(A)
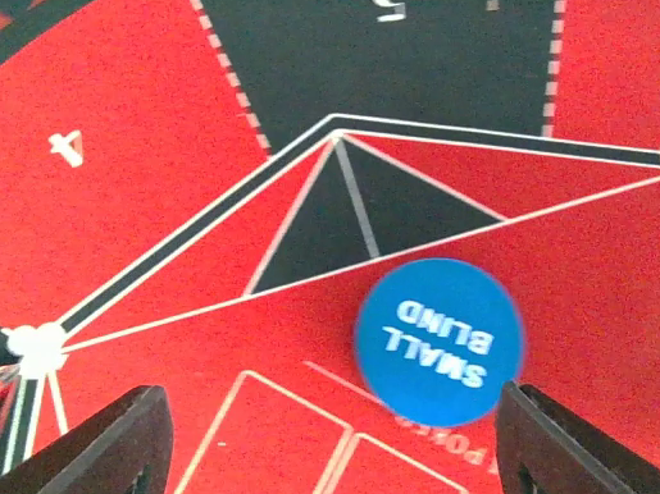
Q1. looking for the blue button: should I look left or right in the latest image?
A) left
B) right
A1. B) right

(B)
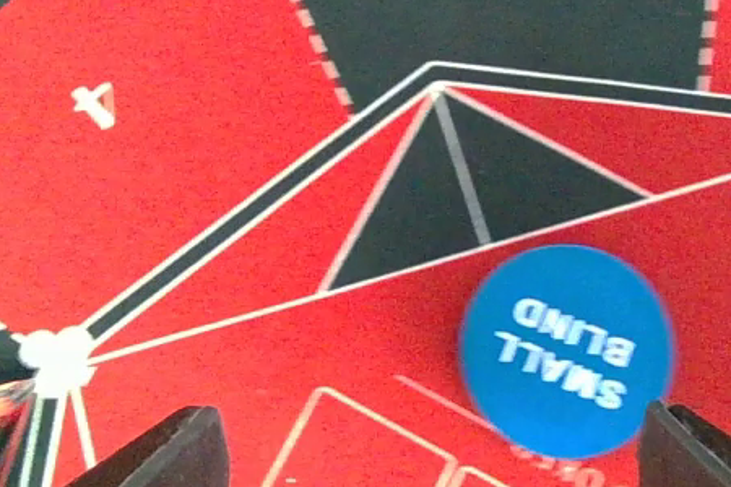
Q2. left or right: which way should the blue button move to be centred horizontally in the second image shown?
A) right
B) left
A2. B) left

